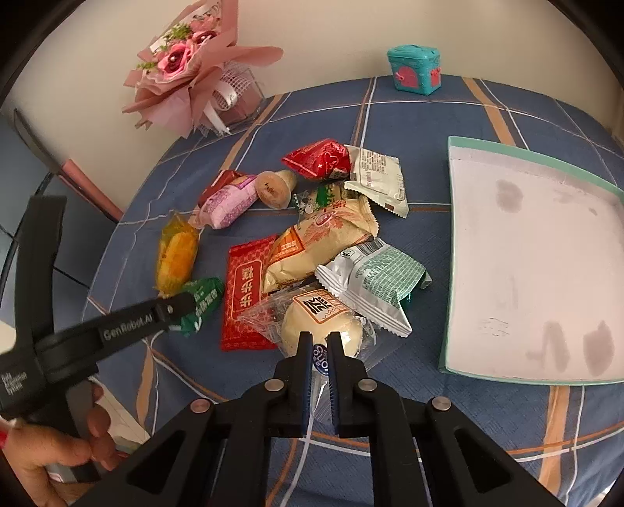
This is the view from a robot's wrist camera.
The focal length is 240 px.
What's the camera's distance to the tablecloth at (389, 117)?
28.4 cm
Let me know the depth of the spot at (197, 134).
54.4 cm
Let me know the depth of the spot at (279, 383).
7.5 cm
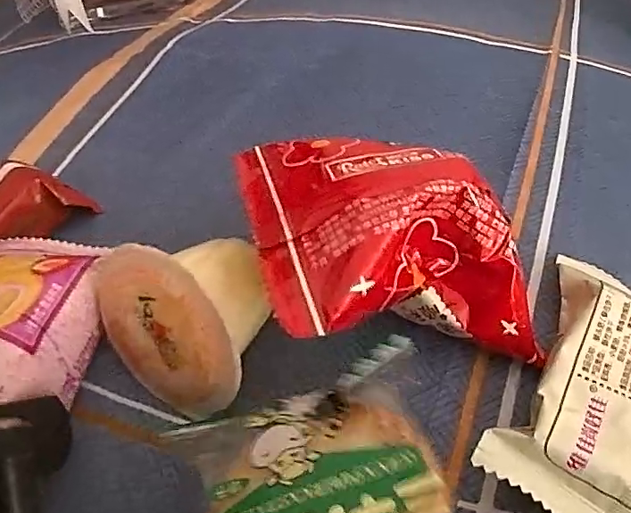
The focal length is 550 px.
What's the camera's distance to the spot at (114, 189)?
20.8 cm
Let me know the depth of the red foil pouch at (386, 239).
11.2 cm
Let me know the depth of the white sachet at (627, 431).
10.5 cm
